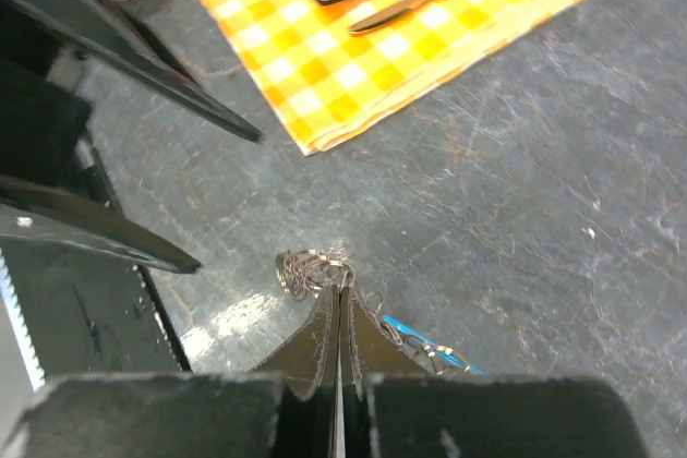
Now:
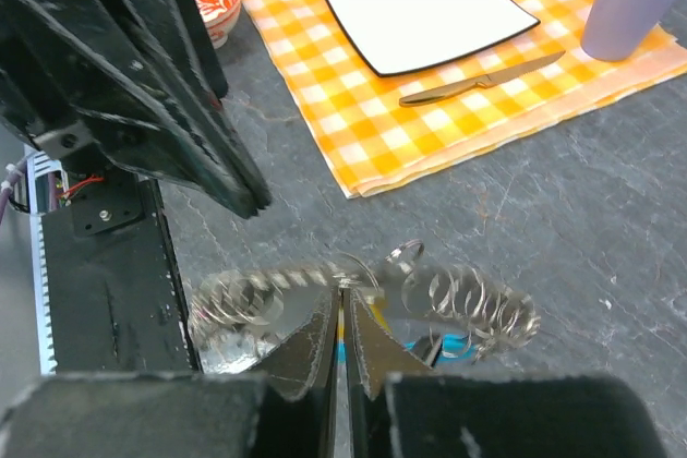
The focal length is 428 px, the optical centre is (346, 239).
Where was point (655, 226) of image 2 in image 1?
[641, 137]
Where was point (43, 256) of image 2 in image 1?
[4, 266]
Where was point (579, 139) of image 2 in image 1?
[555, 45]
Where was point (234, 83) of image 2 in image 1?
[164, 36]
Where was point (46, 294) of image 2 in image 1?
[17, 304]
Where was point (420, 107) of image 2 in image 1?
[373, 34]
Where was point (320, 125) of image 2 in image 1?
[265, 74]
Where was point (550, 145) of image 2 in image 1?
[522, 58]
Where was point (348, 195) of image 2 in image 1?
[306, 152]
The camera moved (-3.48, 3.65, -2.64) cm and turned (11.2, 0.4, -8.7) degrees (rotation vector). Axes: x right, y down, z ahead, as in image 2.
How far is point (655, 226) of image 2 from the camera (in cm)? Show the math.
Match in image 1: (641, 137)
Lens distortion: small
Without the rotation = (641, 137) rotated by (-11.2, -0.4, 8.7) degrees = (637, 267)
Shift in y = 267 - 226 = 41 px
Pixels from centre = 267 - 239 = 28 px
Depth = (focal length · move down - pixels from centre · move ahead) / shift = (428 · 3.65 - 28 · (-2.64)) / 41 = (1562.2 - (-73.92)) / 41 = 1636.12 / 41 = 39.9 cm
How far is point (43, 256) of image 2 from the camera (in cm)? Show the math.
Match in image 1: (4, 266)
Lens distortion: small
Without the rotation = (4, 266) rotated by (-11.2, -0.4, 8.7) degrees = (-14, 298)
Shift in x = -14 - 43 = -57 px
Pixels from centre = -14 - 346 = -360 px
Depth = (focal length · move right - pixels from centre · move ahead) / shift = (428 · (-3.48) - (-360) · (-2.64)) / (-57) = (-1489.44 - 950.4) / (-57) = -2439.84 / (-57) = 42.8 cm
